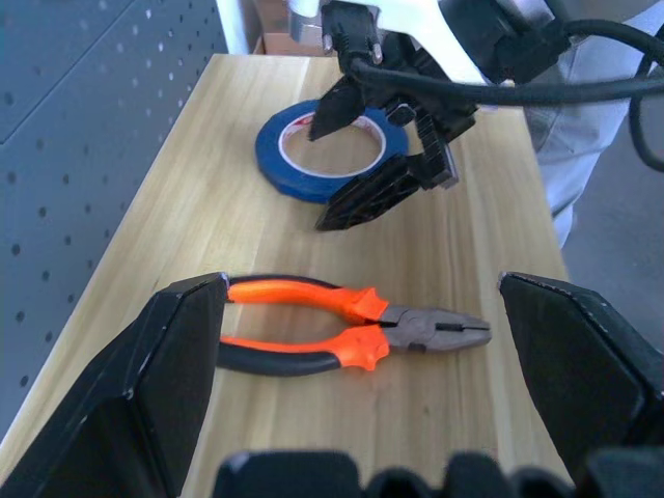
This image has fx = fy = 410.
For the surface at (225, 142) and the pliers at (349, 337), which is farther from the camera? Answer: the surface at (225, 142)
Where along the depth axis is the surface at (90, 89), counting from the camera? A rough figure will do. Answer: 24 centimeters
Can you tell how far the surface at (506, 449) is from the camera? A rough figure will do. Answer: 19 centimeters
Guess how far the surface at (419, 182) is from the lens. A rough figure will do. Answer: 22 centimeters
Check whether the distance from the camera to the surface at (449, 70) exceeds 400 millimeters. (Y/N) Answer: N
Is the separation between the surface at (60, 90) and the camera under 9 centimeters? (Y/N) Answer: N
